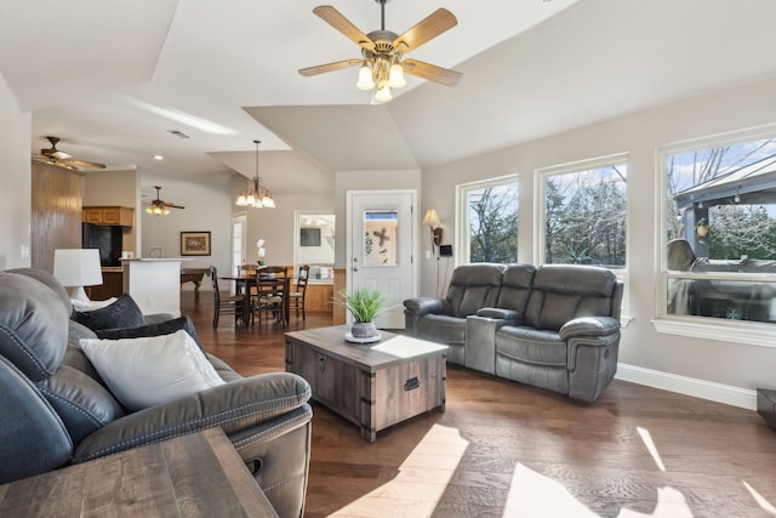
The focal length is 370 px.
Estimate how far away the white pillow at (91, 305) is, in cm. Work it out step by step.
Opposite edges: (70, 302), (116, 300)
Real size ≈ 31.3 cm
Size in pixels = √((116 - 70)² + (302 - 300)²) = 46 px
Distance = focal length · real size / size in pixels = 370 · 31.3 / 46 = 251.8 cm
